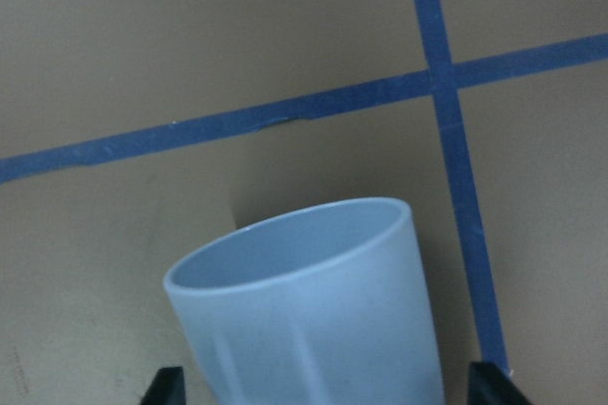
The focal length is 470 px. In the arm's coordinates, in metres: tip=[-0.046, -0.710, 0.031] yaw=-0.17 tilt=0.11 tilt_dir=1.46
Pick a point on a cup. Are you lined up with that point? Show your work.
Cup: at (303, 312)
Where the gripper would land: (323, 375)
Offset right in the picture ≈ -0.008 m
Offset up in the picture ≈ 0.032 m
Picture right, in the arm's axes = (cos(yaw), sin(yaw)) = (cos(-0.17), sin(-0.17)) = (0.986, -0.169)
Picture up, in the arm's axes = (-sin(yaw), cos(yaw)) = (0.169, 0.986)
Move = offset right × picture right + offset up × picture up = -0.008 × (0.986, -0.169) + 0.032 × (0.169, 0.986) = (-0.002, 0.033) m
New position = tip + move = (-0.046, -0.710) + (-0.002, 0.033) = (-0.048, -0.677) m
Length of the move = √((-0.002)² + 0.033²) = 0.033 m
Lined up (within 0.02 m)? 0.033 ≥ 0.02, so no
